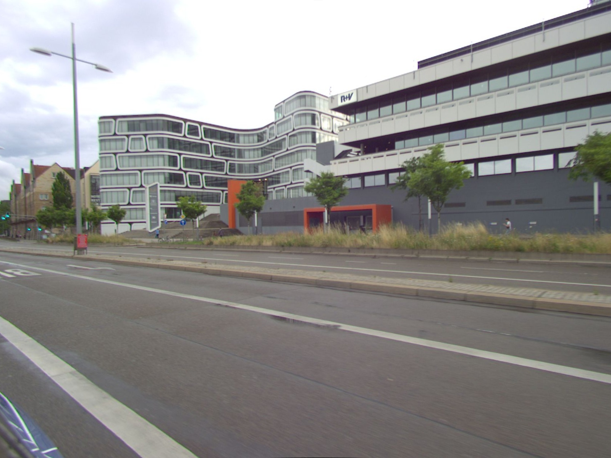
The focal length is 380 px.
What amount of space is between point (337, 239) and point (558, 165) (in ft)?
77.8

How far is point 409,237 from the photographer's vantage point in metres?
23.1

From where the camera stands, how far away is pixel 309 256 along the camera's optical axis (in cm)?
2320

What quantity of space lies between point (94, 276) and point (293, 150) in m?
67.8

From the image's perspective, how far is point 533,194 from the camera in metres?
35.4

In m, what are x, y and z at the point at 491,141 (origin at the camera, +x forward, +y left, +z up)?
(36.42, -18.15, 8.28)

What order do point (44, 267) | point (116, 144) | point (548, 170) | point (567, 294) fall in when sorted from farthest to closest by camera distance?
point (116, 144), point (548, 170), point (44, 267), point (567, 294)

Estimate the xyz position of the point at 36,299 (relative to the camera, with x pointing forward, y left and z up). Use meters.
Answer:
(8.76, 5.99, -1.52)

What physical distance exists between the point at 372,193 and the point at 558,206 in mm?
20291

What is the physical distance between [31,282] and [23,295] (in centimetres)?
326

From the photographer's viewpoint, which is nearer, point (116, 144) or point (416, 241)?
point (416, 241)

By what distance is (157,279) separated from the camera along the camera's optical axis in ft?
39.3

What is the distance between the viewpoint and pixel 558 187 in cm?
3395

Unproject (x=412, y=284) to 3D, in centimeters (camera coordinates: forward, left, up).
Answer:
(847, -241, -120)

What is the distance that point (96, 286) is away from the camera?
10.7 metres

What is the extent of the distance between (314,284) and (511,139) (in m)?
33.1

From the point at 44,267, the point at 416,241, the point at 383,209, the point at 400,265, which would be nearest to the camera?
the point at 400,265

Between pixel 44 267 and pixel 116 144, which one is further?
pixel 116 144

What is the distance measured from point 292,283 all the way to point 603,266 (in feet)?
42.4

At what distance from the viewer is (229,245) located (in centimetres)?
3312

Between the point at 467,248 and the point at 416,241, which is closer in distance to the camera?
the point at 467,248

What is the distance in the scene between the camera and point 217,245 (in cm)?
3427

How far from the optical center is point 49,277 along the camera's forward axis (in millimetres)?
13332
